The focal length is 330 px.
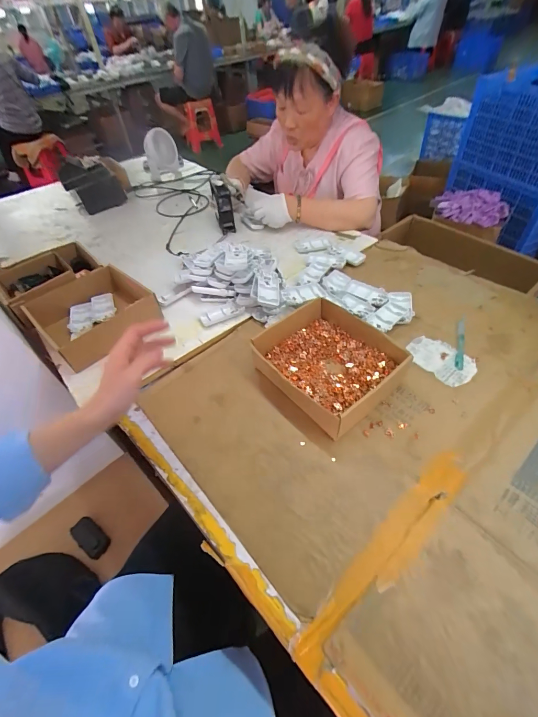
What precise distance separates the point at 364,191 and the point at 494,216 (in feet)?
3.541

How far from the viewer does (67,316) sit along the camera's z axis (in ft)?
2.238

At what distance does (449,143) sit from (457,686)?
2.874 meters

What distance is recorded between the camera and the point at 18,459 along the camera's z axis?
0.396 metres

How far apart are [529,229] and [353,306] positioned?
160.5cm

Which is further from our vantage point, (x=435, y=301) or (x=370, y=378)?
(x=435, y=301)

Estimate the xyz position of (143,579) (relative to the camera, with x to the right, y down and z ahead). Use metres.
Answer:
(-0.199, 0.350, 0.516)

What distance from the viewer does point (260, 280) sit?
0.670m

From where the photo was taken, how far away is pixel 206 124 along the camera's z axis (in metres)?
2.339

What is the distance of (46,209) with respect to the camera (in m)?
0.997

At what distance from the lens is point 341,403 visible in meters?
0.510

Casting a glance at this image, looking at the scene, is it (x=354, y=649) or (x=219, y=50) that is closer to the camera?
(x=354, y=649)

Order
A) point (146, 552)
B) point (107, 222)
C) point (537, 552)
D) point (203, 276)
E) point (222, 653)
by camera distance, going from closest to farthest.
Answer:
point (537, 552) < point (222, 653) < point (146, 552) < point (203, 276) < point (107, 222)

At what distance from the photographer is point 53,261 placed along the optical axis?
752 mm

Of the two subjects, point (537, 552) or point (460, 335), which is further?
point (460, 335)

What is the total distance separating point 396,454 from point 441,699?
25.0 centimetres

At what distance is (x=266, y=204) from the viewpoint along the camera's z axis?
85.6 cm

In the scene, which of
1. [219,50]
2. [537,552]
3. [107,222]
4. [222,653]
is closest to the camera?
[537,552]

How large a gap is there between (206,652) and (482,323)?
71.8cm

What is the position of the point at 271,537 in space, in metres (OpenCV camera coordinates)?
(0.004, 0.231, 0.421)

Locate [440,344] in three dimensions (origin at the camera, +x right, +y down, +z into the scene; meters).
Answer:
(0.323, -0.027, 0.612)

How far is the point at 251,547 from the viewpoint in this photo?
16.46 inches

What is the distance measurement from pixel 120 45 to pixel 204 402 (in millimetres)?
2642
